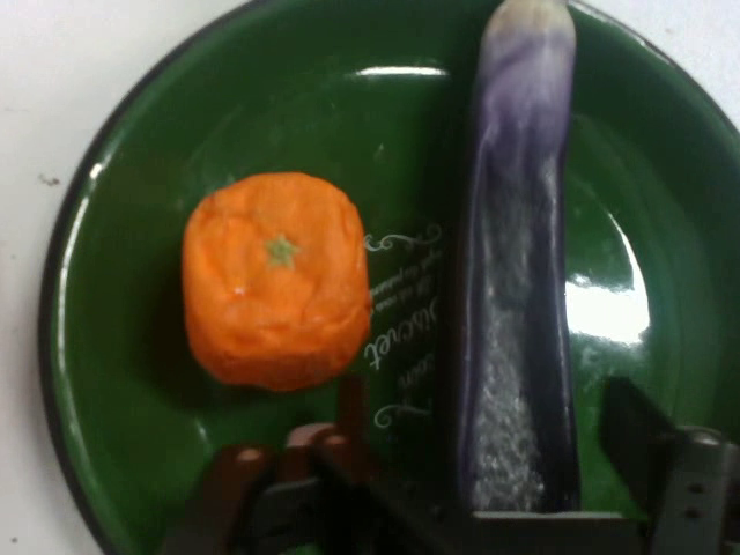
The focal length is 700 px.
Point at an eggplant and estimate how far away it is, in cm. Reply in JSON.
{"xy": [522, 290], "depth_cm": 20.2}
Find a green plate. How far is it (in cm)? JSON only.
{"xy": [138, 461], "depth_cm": 20.1}
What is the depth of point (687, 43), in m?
0.260
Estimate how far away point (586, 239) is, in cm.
24.5
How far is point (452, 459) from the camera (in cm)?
19.3
